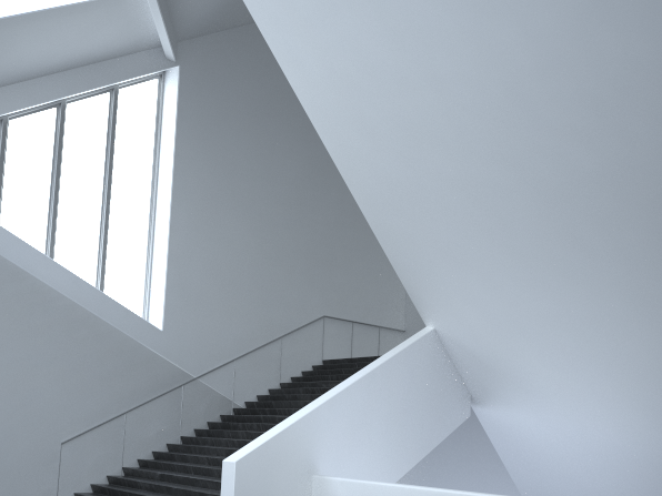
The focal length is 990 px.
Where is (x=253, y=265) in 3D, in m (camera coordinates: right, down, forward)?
(-1.79, 0.41, 22.82)

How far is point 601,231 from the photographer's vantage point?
12.0 m

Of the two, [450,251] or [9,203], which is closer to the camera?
[450,251]

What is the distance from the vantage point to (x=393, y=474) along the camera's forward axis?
1626 cm

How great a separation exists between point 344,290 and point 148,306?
6.11 meters

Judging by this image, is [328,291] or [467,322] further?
[328,291]

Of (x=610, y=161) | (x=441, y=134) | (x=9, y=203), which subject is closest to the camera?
(x=610, y=161)

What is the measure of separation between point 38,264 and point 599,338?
33.7ft

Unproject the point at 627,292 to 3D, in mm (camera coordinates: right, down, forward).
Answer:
(3634, 560, 12534)

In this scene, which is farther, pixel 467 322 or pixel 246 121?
pixel 246 121

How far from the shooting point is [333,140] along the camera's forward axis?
15170mm

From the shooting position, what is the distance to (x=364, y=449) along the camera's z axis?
611 inches

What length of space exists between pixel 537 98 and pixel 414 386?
7.37 metres

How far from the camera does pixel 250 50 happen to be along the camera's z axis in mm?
23435

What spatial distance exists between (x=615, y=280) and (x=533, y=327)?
8.91 feet

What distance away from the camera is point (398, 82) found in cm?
1268

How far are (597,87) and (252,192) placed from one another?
13.6 meters

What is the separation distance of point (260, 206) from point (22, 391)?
302 inches

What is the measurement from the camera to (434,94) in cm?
1230

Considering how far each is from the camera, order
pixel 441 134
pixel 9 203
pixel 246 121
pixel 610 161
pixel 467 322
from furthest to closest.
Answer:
1. pixel 246 121
2. pixel 9 203
3. pixel 467 322
4. pixel 441 134
5. pixel 610 161

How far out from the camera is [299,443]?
550 inches

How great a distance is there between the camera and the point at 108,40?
19414 mm

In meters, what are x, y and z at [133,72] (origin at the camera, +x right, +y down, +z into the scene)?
(-4.14, -3.68, 20.61)
